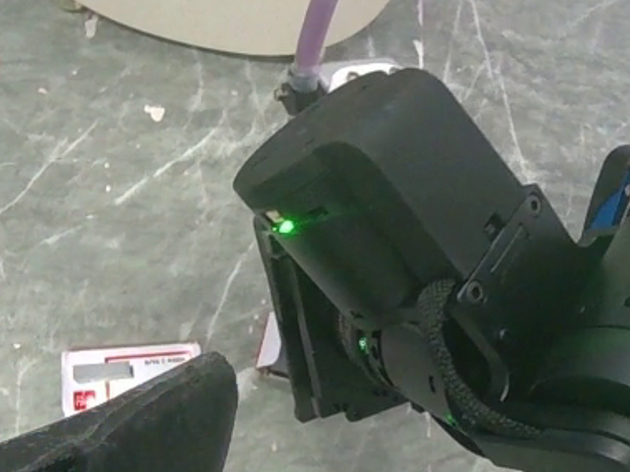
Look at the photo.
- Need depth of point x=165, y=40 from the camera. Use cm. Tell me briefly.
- Roughly 51.8 cm from the viewpoint.
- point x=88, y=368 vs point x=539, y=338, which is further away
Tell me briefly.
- point x=88, y=368
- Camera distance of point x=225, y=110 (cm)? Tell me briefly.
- It's about 50.4 cm away.
